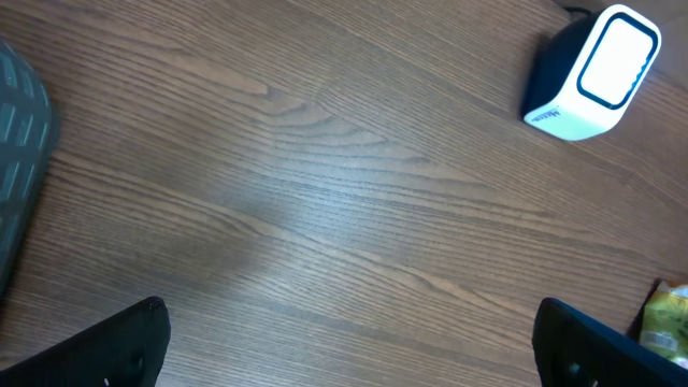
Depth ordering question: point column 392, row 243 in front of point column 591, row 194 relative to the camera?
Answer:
Yes
